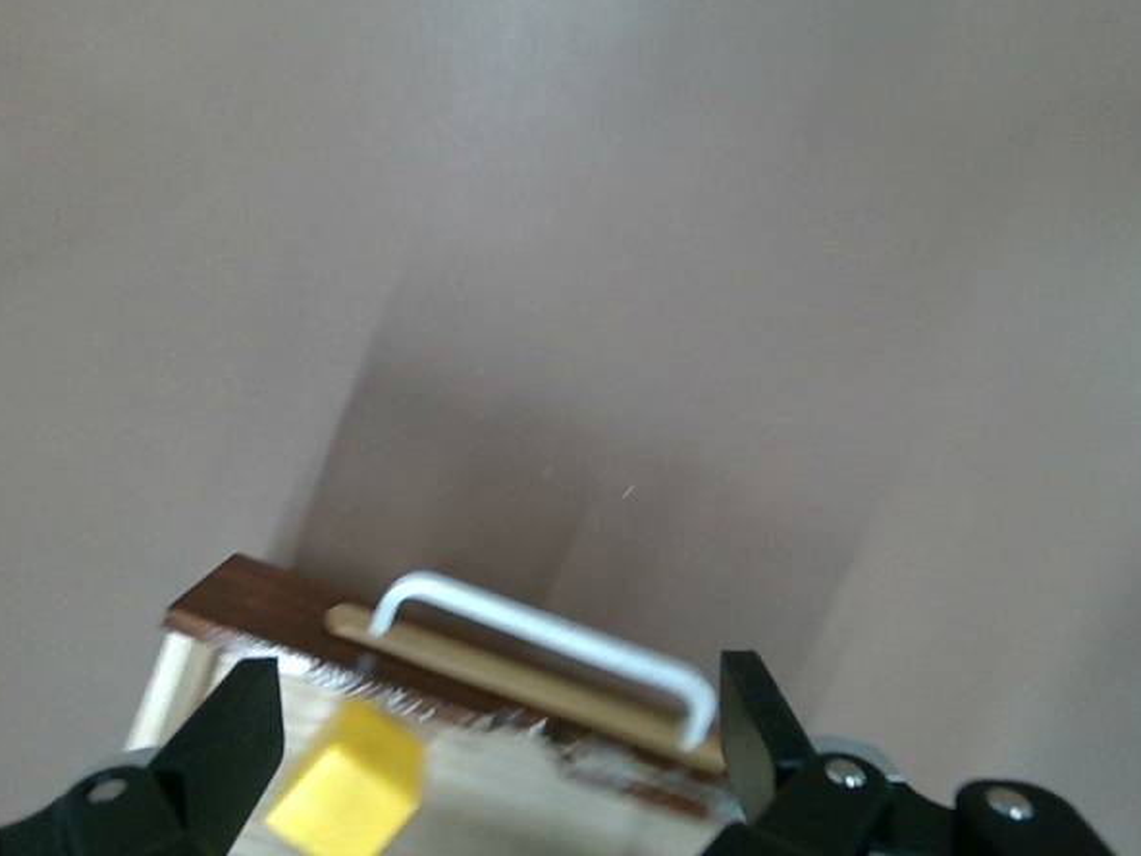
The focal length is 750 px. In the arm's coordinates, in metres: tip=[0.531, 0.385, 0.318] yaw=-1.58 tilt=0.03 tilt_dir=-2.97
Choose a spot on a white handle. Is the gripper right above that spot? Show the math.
White handle: at (492, 610)
Going straight down, the gripper lands at: (525, 416)
Error right in the picture ≈ -0.013 m
Error up in the picture ≈ -0.064 m
Picture right, in the arm's axes = (cos(yaw), sin(yaw)) = (cos(-1.58), sin(-1.58)) = (-0.009, -1.000)
Picture up, in the arm's axes = (-sin(yaw), cos(yaw)) = (1.000, -0.009)
Move = error right * picture right + error up * picture up = -0.013 * (-0.009, -1.000) + (-0.064) * (1.000, -0.009) = (-0.064, 0.014) m
Goal = tip + move = (0.531, 0.385) + (-0.064, 0.014) = (0.467, 0.399) m
Distance to move = sqrt((-0.064)^2 + 0.014^2) = 0.066 m
Lined up (within 0.02 m)? 0.066 >= 0.02, so no
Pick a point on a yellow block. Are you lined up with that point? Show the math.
Yellow block: at (349, 797)
Going straight down, the gripper lands at: (525, 416)
Error right in the picture ≈ -0.077 m
Error up in the picture ≈ -0.140 m
Picture right, in the arm's axes = (cos(yaw), sin(yaw)) = (cos(-1.58), sin(-1.58)) = (-0.009, -1.000)
Picture up, in the arm's axes = (-sin(yaw), cos(yaw)) = (1.000, -0.009)
Move = error right * picture right + error up * picture up = -0.077 * (-0.009, -1.000) + (-0.140) * (1.000, -0.009) = (-0.139, 0.078) m
Goal = tip + move = (0.531, 0.385) + (-0.139, 0.078) = (0.392, 0.463) m
Distance to move = sqrt((-0.139)^2 + 0.078^2) = 0.159 m
Lined up (within 0.02 m)? 0.159 >= 0.02, so no
